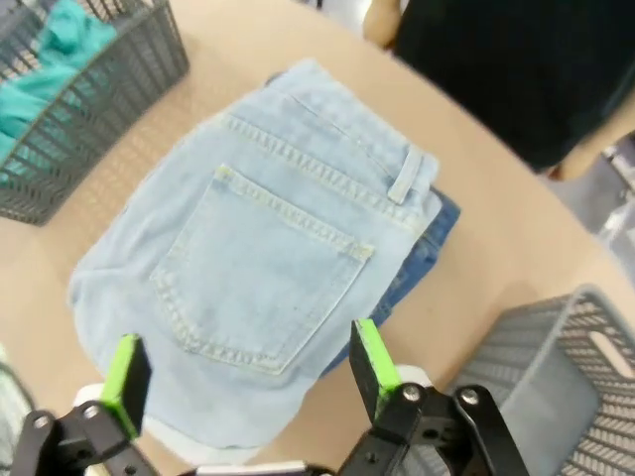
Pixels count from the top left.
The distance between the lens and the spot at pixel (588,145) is 0.436 meters.
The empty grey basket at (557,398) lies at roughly 0.308 meters from the camera.
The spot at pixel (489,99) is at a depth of 0.418 meters.
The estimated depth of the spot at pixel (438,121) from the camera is 0.367 meters.
